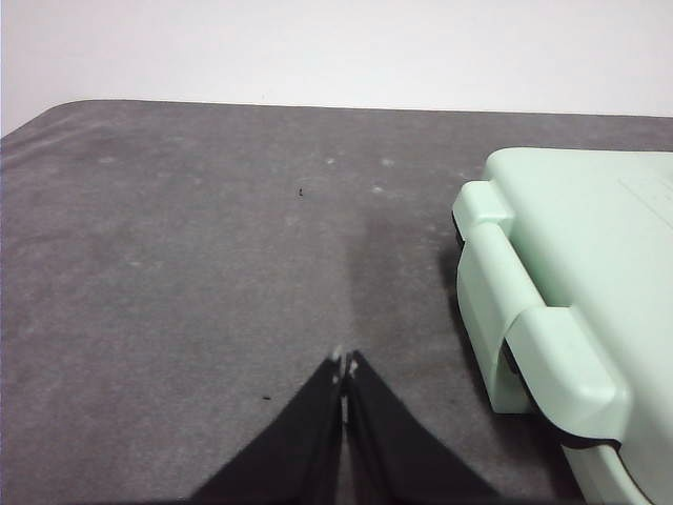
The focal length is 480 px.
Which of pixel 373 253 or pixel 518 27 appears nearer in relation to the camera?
pixel 373 253

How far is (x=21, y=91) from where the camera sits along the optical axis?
64.8cm

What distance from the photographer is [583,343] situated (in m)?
0.18

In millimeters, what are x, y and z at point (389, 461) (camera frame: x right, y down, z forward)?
(7, 32, 74)

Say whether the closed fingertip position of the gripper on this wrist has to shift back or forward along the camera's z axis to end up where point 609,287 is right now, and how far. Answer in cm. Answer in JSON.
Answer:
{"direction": "forward", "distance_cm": 7.7}

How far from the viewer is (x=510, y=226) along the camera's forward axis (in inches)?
10.63

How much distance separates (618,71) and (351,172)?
0.44 meters

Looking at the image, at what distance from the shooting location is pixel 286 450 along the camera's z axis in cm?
7.7

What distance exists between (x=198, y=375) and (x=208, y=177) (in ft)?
0.84

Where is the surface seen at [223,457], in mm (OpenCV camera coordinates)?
(-57, 96, 225)

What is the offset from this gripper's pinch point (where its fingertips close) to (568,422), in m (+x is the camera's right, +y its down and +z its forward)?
(0.079, 0.031, 0.049)

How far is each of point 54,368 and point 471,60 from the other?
60.2cm

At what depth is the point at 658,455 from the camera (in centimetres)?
15.1

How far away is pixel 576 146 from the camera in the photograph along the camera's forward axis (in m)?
0.58

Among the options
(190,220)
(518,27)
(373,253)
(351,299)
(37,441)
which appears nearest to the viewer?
(37,441)

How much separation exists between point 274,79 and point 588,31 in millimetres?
420

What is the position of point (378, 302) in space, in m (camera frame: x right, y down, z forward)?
(0.023, 0.034, 0.324)

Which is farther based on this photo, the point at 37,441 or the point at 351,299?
the point at 351,299

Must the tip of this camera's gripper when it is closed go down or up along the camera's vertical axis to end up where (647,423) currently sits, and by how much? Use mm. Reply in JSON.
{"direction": "down", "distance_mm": 26}

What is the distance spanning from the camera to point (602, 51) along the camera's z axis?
25.46 inches

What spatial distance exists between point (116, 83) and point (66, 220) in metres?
0.34

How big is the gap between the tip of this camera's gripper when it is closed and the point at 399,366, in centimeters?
16.1

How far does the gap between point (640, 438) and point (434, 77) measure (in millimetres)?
586

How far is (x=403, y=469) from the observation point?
0.235ft

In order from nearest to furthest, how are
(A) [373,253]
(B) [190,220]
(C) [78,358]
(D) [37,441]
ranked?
1. (D) [37,441]
2. (C) [78,358]
3. (A) [373,253]
4. (B) [190,220]

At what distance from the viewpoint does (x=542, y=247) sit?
9.36 inches
